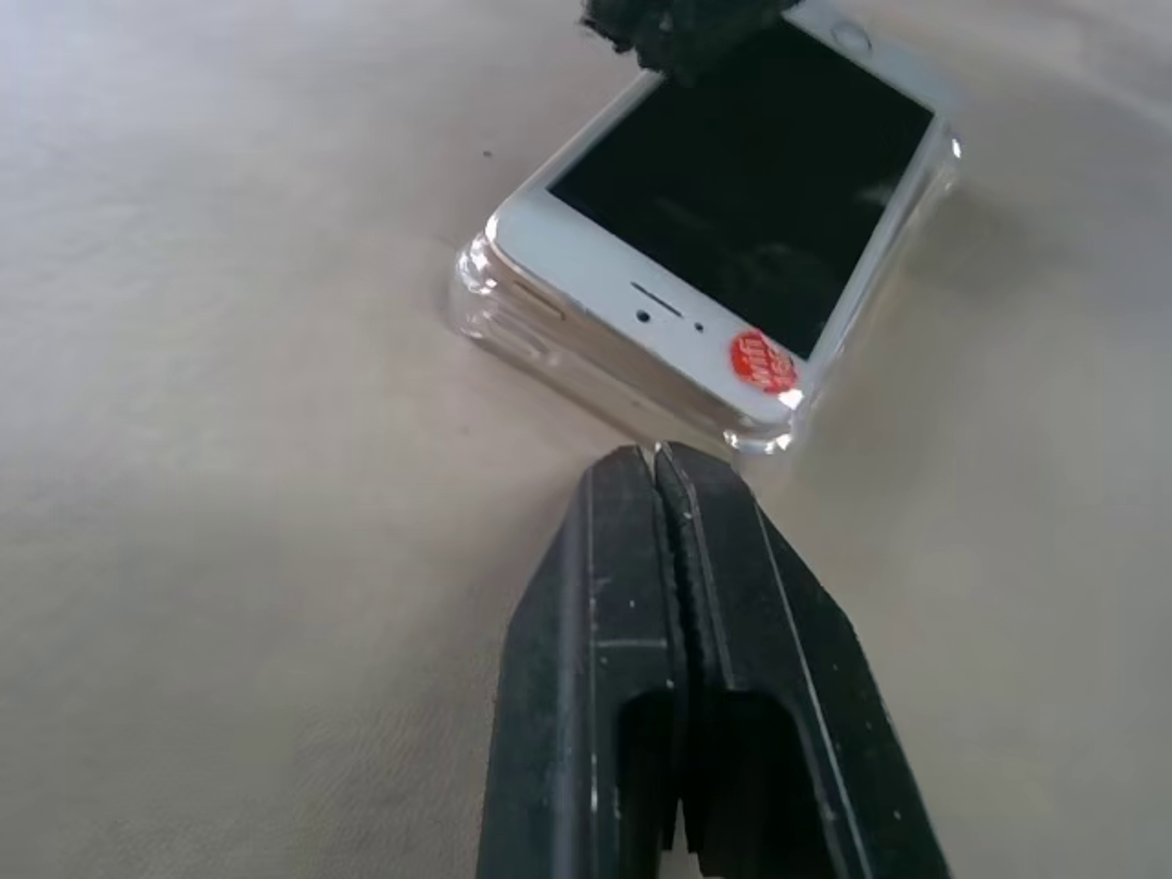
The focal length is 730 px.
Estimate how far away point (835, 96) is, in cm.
15.6
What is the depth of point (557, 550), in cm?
7.9
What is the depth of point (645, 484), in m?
0.091
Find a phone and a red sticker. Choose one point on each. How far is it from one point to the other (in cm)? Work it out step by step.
Phone: pixel (705, 238), depth ≈ 12.6 cm
Red sticker: pixel (762, 365), depth ≈ 11.6 cm
Difference in the image plane ≈ 2.4 cm
Depth difference = 12.6 − 11.6 = 1.0 cm
Distance = √(difference in the image plane² + depth difference²) = √(2.4² + 1.0²) = 2.6 cm
